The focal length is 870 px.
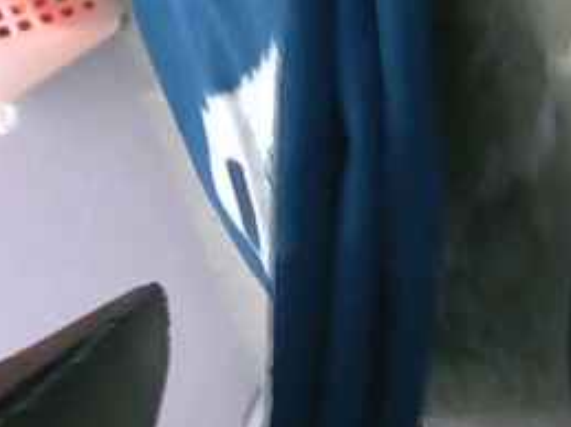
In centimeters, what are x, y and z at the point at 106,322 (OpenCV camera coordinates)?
(-2.5, 1.6, 12.9)

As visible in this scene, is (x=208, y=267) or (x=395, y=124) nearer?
(x=395, y=124)

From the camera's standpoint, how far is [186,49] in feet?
0.90

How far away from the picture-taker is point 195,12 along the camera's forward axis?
9.58 inches

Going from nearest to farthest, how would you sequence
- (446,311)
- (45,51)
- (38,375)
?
(38,375) < (446,311) < (45,51)

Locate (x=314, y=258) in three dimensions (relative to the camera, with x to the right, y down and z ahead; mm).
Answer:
(5, 7, 143)

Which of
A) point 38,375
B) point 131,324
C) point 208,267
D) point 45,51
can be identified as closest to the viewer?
point 38,375

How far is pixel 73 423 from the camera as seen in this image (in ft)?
0.37

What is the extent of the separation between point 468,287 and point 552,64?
8.0cm

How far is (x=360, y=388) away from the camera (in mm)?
143

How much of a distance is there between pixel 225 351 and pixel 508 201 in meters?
0.72

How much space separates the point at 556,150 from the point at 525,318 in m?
0.05

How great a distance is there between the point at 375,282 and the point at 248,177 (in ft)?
0.39

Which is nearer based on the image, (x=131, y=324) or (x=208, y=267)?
(x=131, y=324)

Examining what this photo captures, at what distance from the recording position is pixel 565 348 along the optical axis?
6.33 inches

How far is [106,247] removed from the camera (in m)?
0.82

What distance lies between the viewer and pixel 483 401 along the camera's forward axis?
21.8 cm

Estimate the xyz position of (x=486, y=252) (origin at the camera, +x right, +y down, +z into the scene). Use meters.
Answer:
(0.042, 0.008, 0.179)

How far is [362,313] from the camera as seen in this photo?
0.14 meters

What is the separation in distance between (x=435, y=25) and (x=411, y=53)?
0.03 meters

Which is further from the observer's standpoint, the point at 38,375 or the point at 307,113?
the point at 307,113

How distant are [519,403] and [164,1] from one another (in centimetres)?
17.0

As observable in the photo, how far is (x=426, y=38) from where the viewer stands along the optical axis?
139mm
